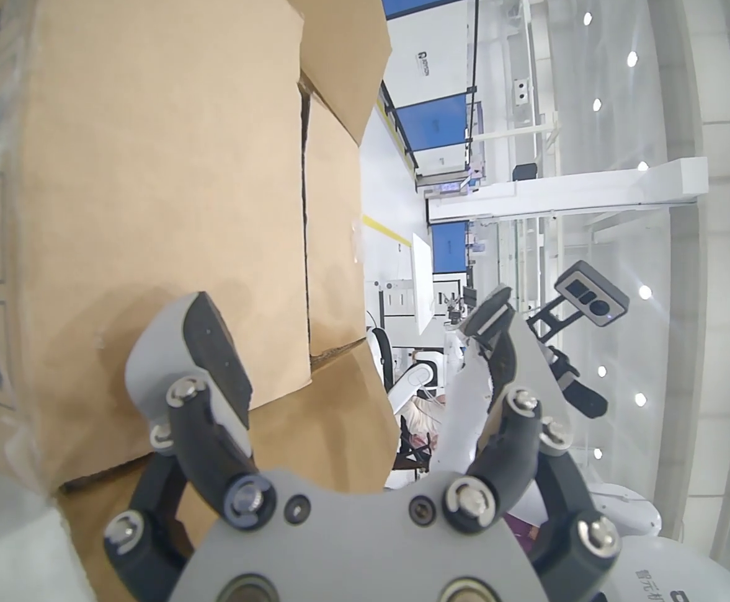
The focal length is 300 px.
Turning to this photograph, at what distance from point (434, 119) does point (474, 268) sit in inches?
210.39

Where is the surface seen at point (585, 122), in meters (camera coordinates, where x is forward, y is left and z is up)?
(6.520, -5.052, 4.097)

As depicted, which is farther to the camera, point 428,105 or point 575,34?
point 575,34

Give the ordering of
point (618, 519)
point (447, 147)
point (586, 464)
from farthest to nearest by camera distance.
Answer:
point (586, 464) > point (447, 147) > point (618, 519)

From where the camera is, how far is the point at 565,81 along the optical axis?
6.449m

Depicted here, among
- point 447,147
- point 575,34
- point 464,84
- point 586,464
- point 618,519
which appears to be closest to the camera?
point 618,519

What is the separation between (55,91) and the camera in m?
0.079

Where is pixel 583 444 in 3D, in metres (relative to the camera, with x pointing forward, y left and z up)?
(7.434, -5.629, -3.732)

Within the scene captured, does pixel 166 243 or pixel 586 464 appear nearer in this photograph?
pixel 166 243

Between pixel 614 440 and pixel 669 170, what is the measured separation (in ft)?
20.020

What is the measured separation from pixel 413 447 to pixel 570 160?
757.6cm

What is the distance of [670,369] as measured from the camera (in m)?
5.946

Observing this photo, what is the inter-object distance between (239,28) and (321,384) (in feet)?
0.732

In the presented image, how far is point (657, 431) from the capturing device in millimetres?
5922

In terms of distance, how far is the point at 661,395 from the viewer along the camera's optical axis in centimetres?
595.0

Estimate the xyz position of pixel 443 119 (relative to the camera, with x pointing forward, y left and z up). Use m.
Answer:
(4.104, -1.090, 2.546)

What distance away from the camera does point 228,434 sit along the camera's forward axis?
7.0 cm

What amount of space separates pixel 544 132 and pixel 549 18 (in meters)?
2.490

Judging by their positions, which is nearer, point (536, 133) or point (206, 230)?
point (206, 230)

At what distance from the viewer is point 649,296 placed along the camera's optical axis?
6.417m

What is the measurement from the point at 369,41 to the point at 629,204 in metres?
8.226

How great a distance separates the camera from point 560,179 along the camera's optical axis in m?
6.376

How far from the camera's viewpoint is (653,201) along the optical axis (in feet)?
19.135
